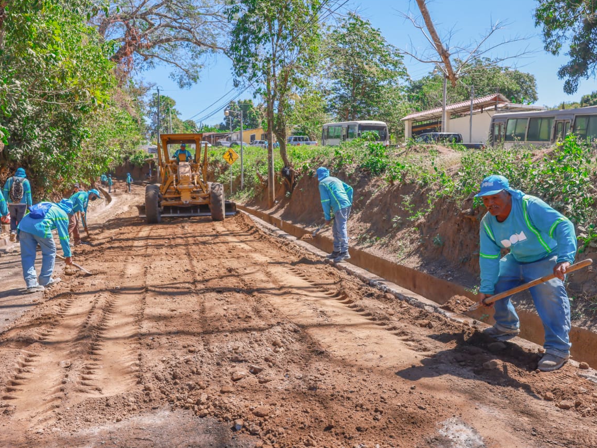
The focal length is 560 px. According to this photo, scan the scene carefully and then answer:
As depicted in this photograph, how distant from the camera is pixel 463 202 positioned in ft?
29.0

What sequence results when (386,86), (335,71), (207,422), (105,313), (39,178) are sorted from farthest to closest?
(386,86) → (335,71) → (39,178) → (105,313) → (207,422)

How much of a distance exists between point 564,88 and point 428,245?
1603 cm

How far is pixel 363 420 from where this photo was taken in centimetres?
377

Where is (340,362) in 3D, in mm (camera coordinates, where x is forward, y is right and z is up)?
(4934, 373, -1226)

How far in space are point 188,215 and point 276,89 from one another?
5099 mm

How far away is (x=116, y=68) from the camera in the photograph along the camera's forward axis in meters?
22.3

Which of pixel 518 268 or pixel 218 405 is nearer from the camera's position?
pixel 218 405

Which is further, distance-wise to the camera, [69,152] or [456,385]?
[69,152]

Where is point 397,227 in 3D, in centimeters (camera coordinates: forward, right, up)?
(1085, 191, -8)

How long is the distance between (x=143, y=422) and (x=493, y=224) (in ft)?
11.1

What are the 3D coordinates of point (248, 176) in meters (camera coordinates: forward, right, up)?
(27.18, -2.40, 2.28)

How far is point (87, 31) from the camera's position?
48.1ft

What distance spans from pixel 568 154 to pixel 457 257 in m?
2.09

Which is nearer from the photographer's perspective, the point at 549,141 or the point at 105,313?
the point at 105,313

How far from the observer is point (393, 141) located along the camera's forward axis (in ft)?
83.8

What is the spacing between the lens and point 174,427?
3.76 m

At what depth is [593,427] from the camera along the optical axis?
147 inches

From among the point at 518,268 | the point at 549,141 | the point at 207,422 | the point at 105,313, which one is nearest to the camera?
the point at 207,422

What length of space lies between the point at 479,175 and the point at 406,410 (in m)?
5.89

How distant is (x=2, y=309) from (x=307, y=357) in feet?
14.2

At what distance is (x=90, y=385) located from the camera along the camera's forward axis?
453cm

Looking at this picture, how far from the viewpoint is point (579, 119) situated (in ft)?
57.0
